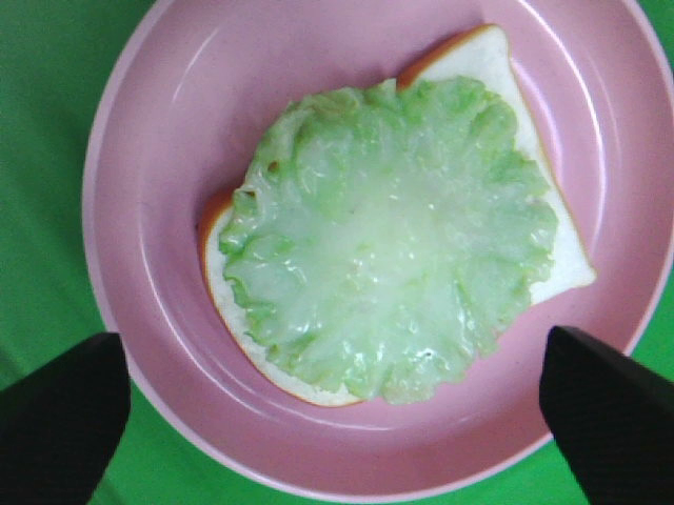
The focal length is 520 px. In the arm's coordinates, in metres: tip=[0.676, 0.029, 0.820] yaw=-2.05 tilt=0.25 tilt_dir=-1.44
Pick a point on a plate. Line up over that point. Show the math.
Plate: at (206, 73)
Going straight down, the gripper lands at: (297, 286)
Gap right in the picture ≈ -0.027 m
Gap up in the picture ≈ 0.069 m
Picture right, in the arm's axes = (cos(yaw), sin(yaw)) = (cos(-2.05), sin(-2.05)) = (-0.461, -0.887)
Picture up, in the arm's axes = (-sin(yaw), cos(yaw)) = (0.887, -0.461)
Move = gap right × picture right + gap up × picture up = -0.027 × (-0.461, -0.887) + 0.069 × (0.887, -0.461) = (0.074, -0.008) m
Goal = tip + move = (0.676, 0.029) + (0.074, -0.008) = (0.750, 0.021) m
Length of the move = √(0.074² + (-0.008)²) = 0.074 m
Lined up before moving (within 0.02 m)? 0.074 ≥ 0.02, so no
